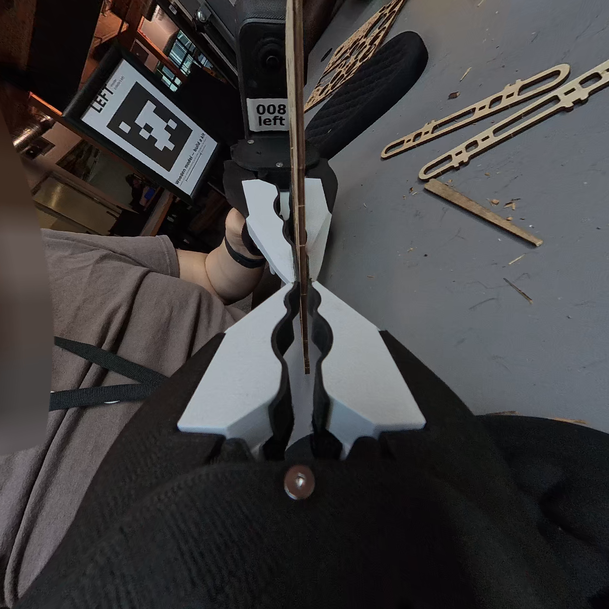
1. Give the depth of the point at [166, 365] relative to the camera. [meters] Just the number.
0.279
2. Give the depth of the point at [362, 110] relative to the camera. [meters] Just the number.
0.292
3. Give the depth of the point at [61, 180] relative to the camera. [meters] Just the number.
4.630
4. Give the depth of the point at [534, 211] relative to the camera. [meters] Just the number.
0.136
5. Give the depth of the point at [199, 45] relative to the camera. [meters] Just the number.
1.082
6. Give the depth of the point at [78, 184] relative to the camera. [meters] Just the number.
4.703
